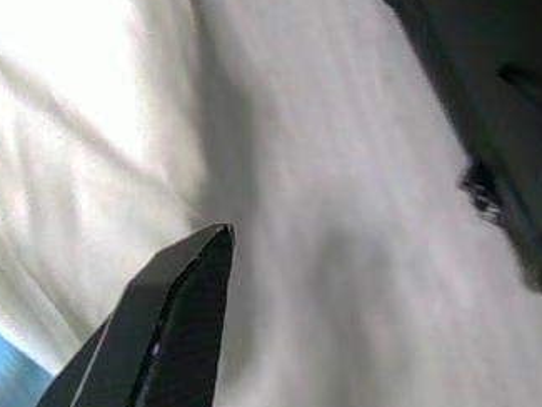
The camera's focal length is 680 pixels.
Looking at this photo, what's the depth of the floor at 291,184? 77.5cm
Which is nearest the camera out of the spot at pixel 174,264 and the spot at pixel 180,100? The spot at pixel 174,264
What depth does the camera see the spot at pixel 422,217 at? 81.3cm
